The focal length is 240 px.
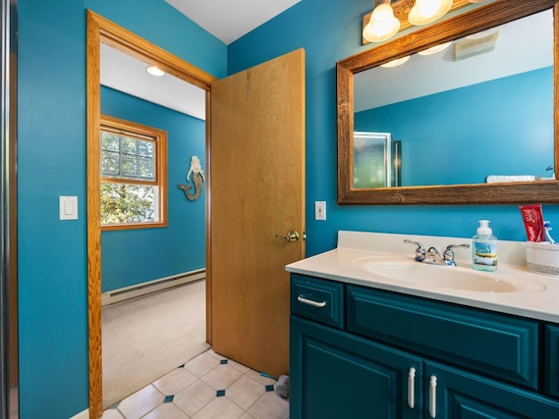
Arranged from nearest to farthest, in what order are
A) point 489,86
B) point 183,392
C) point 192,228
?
point 489,86
point 183,392
point 192,228

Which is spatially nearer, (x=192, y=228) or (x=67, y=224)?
(x=67, y=224)

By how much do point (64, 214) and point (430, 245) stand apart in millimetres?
1785

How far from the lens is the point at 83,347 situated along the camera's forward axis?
1.21m

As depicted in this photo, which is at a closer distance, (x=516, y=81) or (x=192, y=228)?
(x=516, y=81)

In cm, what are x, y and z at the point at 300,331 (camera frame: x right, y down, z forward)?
(8, 50, 100)

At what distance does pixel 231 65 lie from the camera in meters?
1.97

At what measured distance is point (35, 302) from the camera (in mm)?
1059

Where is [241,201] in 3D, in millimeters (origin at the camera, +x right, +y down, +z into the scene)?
(-273, -55, 1670)

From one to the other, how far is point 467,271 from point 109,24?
211 cm

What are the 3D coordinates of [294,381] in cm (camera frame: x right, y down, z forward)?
(6, 72, 101)

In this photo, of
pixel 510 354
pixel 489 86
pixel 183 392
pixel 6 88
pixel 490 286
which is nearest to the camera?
pixel 6 88

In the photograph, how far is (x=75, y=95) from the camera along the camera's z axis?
1173 mm

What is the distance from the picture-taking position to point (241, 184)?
65.5 inches

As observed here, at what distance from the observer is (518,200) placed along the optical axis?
39.4 inches

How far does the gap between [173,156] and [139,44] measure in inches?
78.5

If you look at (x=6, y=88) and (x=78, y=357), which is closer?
(x=6, y=88)

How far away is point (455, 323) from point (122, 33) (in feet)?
6.62

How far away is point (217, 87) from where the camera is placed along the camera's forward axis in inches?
70.7

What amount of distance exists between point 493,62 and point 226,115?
1473 mm

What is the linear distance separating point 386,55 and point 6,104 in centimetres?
150

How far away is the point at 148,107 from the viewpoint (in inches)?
118

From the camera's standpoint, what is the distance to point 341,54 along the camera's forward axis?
1434 millimetres
